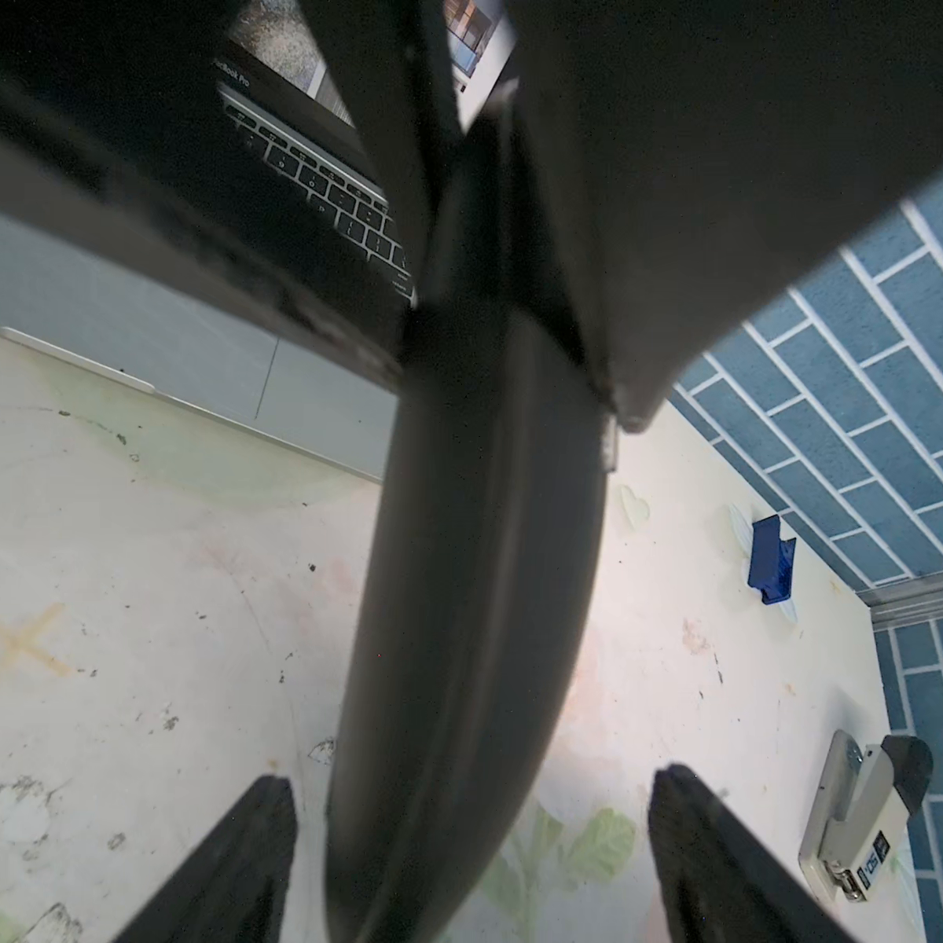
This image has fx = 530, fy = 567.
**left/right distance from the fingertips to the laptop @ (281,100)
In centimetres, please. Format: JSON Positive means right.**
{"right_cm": -11.9}

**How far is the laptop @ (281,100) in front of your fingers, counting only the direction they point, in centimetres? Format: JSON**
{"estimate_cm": 35.3}

